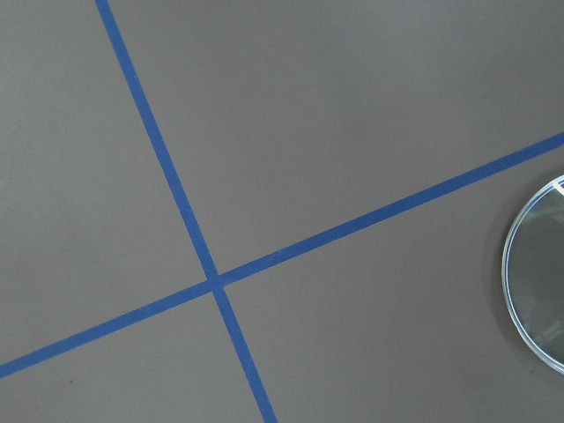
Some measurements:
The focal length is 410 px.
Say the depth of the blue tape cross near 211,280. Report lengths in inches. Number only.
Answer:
13
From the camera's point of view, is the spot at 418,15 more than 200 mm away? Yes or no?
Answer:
Yes.
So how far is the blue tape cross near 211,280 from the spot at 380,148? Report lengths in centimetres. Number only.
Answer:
18
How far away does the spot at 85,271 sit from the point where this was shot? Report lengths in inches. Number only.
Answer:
13
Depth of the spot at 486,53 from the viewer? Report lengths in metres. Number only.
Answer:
0.34
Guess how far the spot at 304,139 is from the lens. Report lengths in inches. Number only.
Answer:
13
